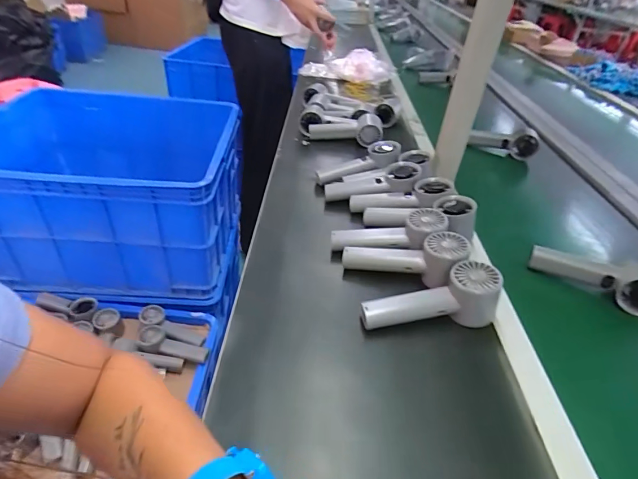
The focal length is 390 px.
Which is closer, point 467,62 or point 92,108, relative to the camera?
point 467,62

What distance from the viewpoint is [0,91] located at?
5.595 feet

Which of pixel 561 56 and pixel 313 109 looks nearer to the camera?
pixel 313 109

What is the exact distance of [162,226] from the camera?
2.826ft

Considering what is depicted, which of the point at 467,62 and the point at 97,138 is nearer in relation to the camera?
the point at 467,62

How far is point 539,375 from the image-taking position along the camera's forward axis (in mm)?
393

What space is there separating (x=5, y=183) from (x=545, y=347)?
3.466 ft

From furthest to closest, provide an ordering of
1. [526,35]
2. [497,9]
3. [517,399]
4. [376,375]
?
1. [526,35]
2. [497,9]
3. [376,375]
4. [517,399]

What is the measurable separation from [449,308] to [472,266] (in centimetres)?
5.7

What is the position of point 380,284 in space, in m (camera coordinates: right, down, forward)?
(0.081, 0.059, 0.519)

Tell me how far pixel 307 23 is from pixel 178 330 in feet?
3.045

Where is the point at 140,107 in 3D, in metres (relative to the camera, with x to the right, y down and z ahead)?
(-0.535, -0.398, 1.179)

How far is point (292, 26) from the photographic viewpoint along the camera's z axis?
119.0 centimetres

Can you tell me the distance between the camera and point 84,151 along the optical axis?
3.953 feet

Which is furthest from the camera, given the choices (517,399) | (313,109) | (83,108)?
(83,108)

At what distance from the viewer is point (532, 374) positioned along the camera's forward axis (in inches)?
15.67

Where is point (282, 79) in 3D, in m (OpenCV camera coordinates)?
(-0.116, -0.498, 1.227)

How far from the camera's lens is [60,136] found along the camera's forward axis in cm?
117.1

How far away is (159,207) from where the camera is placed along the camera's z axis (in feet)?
2.715

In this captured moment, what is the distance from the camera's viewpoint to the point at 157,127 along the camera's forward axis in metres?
1.210

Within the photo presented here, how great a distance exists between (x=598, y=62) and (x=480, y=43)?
1419 mm

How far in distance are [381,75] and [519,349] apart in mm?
1127

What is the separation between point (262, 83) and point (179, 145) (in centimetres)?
33.4
